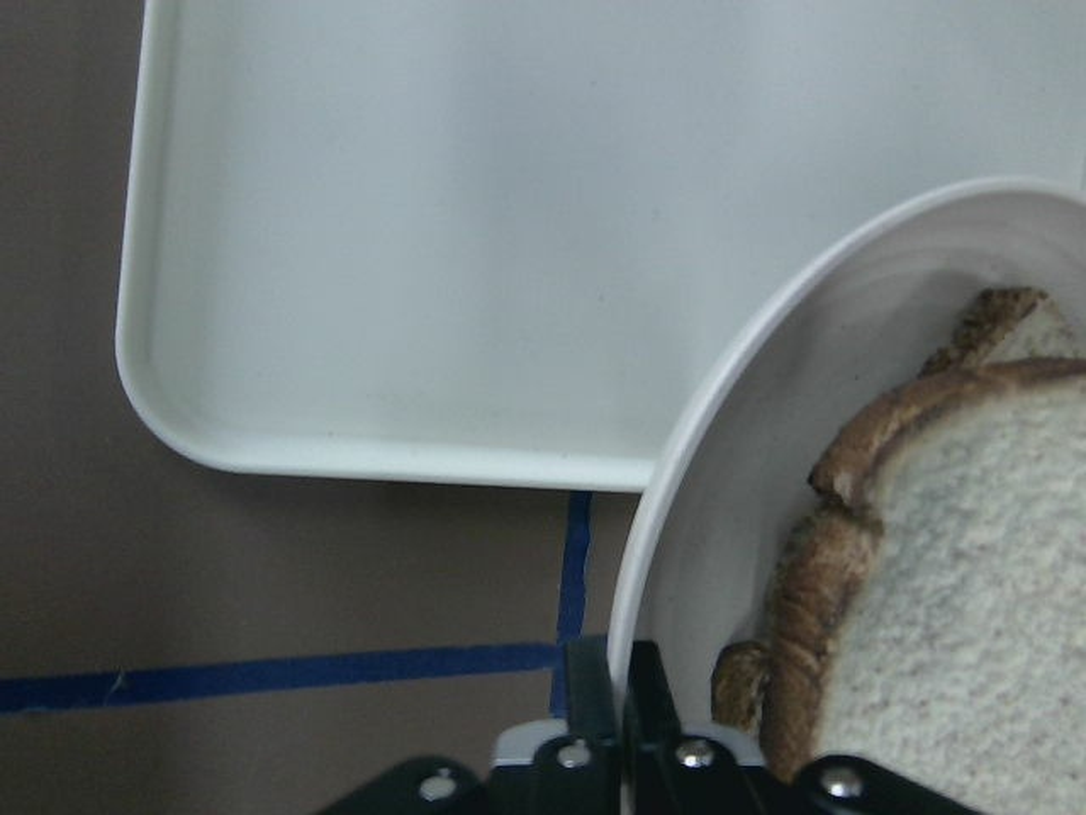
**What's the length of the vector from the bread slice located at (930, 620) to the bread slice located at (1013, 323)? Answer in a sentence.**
The distance from the bread slice located at (930, 620) to the bread slice located at (1013, 323) is 7.1 centimetres.

